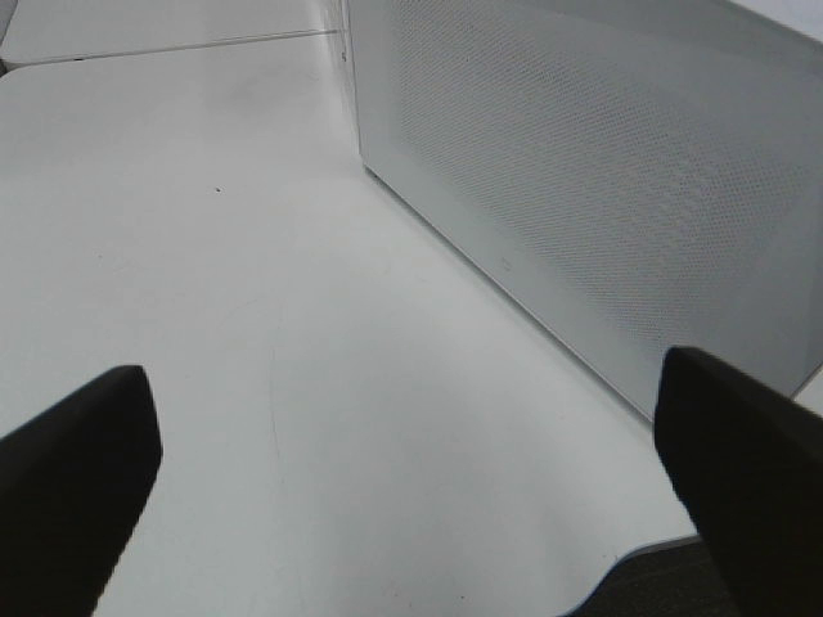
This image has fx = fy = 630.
[request] What's the forward offset of the white microwave at 615,153 from the fingertips along the tool axis? No need to be exact. Tell me briefly.
[reply] Still 20 cm.
[request] What horizontal-and-vertical displacement aligns the gripper with the white microwave at 615,153? No need to be exact. Answer in a sentence.
[reply] Move the gripper 10 cm right and 2 cm up.
